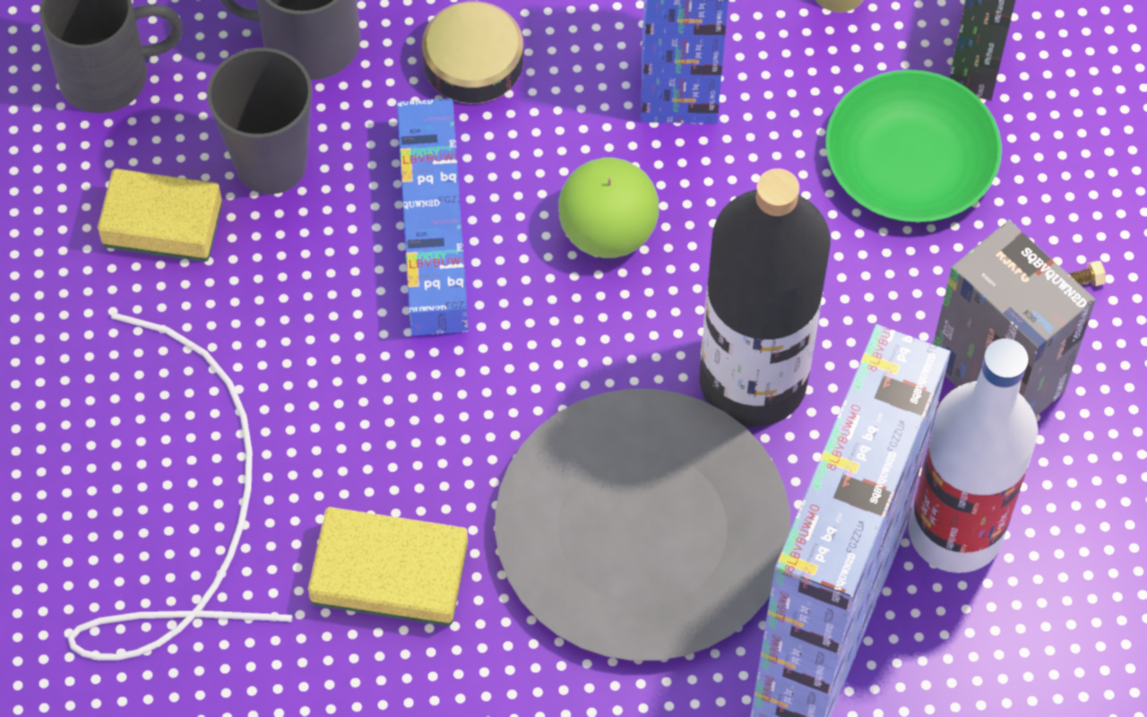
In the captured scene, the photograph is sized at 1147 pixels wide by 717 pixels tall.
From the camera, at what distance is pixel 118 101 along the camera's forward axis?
101.73 inches

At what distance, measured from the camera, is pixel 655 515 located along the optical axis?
2.43 meters

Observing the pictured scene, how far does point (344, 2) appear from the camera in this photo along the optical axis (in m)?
2.53

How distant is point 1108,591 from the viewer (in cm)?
240.3

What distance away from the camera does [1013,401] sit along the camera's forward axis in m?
2.19

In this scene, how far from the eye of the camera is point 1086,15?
2.64 metres

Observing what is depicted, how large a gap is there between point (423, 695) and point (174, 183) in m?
0.48

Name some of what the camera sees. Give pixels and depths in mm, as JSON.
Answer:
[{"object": "bowl", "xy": [913, 145], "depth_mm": 2577}, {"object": "can", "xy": [472, 52], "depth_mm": 2580}]

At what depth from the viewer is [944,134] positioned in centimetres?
258.2

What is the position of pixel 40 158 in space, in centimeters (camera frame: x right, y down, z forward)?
(-44.5, -16.7, 257.3)

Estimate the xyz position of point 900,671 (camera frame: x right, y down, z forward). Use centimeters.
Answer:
(25.2, 24.1, 237.3)

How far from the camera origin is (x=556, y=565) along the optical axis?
2.40 m

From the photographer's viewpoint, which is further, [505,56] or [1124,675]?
[505,56]

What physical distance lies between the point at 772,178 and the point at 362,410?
17.38 inches

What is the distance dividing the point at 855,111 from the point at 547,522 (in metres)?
0.45

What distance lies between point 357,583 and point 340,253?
0.31 metres
